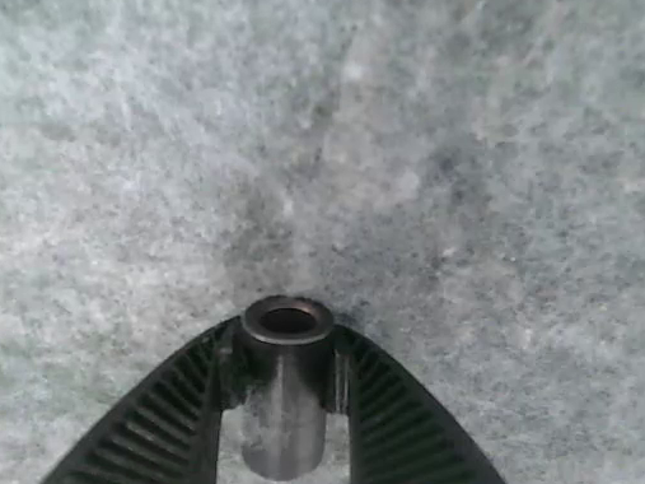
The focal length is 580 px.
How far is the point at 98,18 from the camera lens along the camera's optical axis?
102 millimetres

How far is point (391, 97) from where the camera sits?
4.16 inches

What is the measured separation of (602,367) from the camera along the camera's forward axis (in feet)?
0.42

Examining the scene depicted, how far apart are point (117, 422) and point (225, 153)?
5.2 cm

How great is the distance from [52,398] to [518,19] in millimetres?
127

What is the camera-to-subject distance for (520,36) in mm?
101

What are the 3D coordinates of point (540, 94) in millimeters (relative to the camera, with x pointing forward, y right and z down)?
(105, 39, -26)

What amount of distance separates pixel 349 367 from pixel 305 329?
14 millimetres

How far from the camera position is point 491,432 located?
5.33 inches

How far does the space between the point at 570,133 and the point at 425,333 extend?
0.162ft

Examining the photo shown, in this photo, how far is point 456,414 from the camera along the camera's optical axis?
13.4 cm

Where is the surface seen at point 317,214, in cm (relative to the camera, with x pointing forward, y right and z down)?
(11.5, -0.1, -0.5)

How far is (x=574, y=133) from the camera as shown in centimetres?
10.8

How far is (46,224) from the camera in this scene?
11.8cm

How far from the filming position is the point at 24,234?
11.9cm

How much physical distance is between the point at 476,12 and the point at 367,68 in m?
0.02

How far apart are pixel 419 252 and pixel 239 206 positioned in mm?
38

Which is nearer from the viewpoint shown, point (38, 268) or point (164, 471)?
point (164, 471)

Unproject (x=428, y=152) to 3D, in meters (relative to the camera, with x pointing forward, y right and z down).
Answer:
(0.110, 0.020, -0.017)

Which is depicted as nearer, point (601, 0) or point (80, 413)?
point (601, 0)
